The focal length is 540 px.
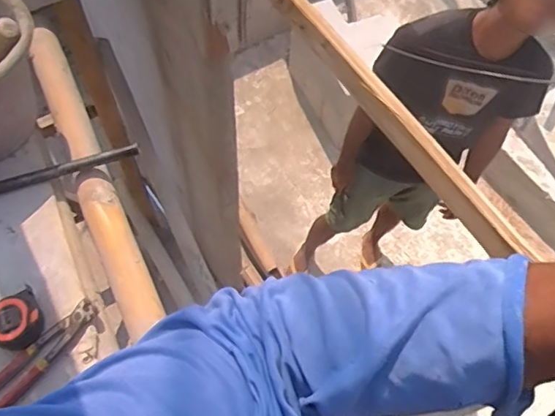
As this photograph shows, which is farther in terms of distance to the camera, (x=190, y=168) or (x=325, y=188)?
(x=325, y=188)

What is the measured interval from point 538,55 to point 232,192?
859 millimetres

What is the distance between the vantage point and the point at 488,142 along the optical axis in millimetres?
1645

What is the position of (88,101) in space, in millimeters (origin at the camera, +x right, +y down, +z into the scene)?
(-549, -310, 1512)

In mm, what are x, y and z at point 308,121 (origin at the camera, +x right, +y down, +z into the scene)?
(157, -443, 2762)

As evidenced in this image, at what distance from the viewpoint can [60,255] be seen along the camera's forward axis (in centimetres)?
80.6

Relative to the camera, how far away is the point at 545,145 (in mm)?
2494

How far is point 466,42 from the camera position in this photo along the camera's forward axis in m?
1.356

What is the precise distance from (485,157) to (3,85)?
55.36 inches

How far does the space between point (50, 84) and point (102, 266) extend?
358 mm

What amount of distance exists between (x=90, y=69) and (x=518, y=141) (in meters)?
1.930

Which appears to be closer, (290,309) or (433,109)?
(290,309)

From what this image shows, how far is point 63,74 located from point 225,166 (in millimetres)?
604

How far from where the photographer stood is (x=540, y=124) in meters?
2.584

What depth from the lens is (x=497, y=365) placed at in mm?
237

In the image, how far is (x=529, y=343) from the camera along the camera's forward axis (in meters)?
0.228

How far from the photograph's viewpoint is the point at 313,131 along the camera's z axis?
2.764 m

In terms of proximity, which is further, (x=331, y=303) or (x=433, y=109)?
(x=433, y=109)

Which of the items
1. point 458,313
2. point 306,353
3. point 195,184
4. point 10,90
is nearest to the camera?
point 458,313

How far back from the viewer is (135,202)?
193.1 centimetres

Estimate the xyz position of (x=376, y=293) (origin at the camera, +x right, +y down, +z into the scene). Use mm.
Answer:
(47, 41, 268)

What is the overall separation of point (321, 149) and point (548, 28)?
1.503 meters

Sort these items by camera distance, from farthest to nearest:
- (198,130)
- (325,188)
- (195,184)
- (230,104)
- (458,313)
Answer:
(325,188) > (195,184) > (198,130) > (230,104) > (458,313)
